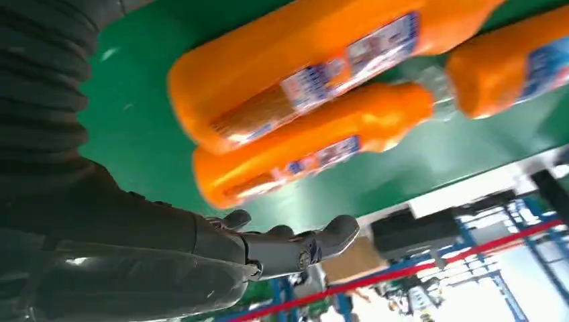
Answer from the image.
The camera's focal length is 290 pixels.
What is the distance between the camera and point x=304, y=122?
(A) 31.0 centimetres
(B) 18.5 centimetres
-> A
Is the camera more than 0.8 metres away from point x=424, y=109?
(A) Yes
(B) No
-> B
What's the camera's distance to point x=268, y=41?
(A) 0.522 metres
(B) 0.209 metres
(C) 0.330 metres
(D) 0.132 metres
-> B
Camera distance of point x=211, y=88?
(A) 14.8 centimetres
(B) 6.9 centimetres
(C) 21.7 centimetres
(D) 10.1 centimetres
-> C
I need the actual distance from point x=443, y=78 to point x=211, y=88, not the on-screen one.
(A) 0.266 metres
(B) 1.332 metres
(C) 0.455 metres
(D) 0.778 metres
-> A
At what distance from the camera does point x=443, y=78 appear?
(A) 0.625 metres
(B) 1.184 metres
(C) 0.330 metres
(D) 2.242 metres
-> C
